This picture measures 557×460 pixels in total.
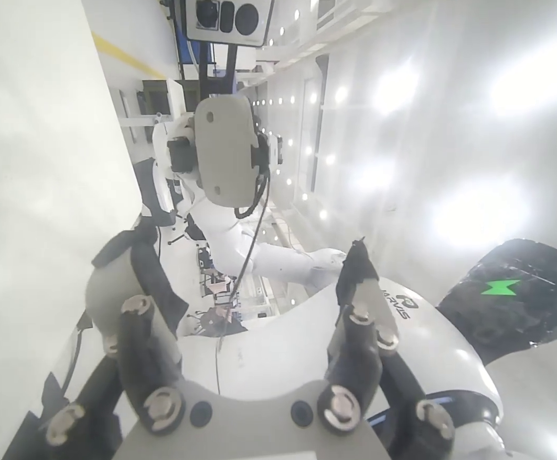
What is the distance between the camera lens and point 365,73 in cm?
504.1

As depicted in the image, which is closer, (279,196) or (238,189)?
(238,189)

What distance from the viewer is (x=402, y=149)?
452.8cm

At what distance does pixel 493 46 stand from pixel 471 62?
0.789 feet

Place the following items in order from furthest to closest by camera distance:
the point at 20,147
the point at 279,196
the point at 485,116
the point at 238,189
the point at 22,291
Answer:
the point at 279,196 > the point at 485,116 > the point at 20,147 > the point at 22,291 > the point at 238,189

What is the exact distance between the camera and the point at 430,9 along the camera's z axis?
4.065m

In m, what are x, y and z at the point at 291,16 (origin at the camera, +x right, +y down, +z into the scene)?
(0.258, -5.039, 6.053)

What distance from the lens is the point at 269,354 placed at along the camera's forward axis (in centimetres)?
38.4

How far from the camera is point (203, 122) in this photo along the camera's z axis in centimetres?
13.3

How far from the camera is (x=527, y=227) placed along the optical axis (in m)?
3.192

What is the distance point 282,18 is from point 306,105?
2.040 m

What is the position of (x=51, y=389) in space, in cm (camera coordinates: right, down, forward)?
(-67.8, 47.5, 60.1)

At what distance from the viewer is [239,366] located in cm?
36.9

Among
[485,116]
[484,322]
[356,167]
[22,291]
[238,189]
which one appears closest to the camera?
[238,189]

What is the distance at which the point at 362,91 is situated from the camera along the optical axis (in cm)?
513.8

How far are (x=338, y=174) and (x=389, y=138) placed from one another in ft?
4.421

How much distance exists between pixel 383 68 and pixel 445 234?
319.6 centimetres

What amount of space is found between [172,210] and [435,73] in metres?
4.419

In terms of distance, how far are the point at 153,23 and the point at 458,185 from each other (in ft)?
18.046

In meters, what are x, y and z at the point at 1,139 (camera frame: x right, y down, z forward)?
(-0.339, -0.110, 0.264)

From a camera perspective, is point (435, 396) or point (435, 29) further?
point (435, 29)

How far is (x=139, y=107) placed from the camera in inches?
111.49
